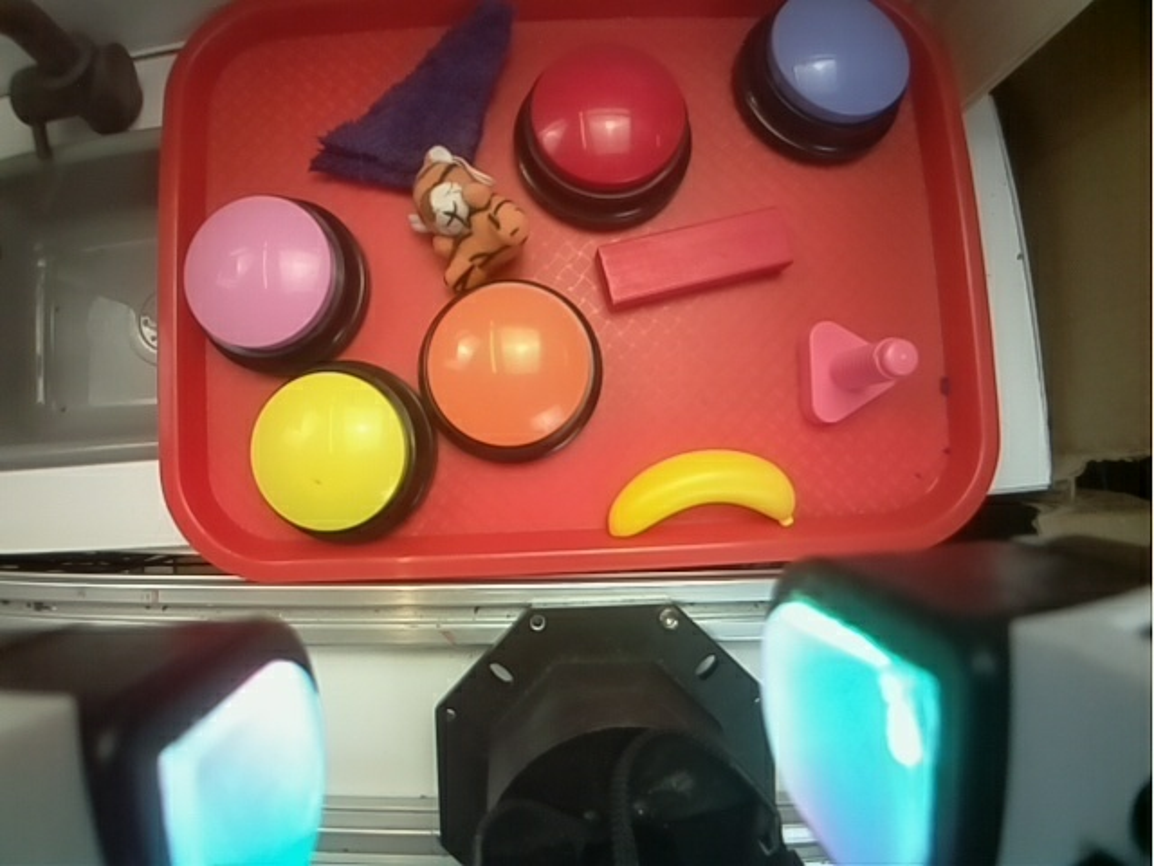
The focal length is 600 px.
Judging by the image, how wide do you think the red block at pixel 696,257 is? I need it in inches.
1.2

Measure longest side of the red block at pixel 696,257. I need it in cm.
9.2

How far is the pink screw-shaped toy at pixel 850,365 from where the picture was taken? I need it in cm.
26.3

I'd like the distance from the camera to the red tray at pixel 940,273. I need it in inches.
11.6

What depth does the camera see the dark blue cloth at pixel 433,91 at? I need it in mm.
278

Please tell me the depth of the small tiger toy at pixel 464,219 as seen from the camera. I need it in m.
0.261

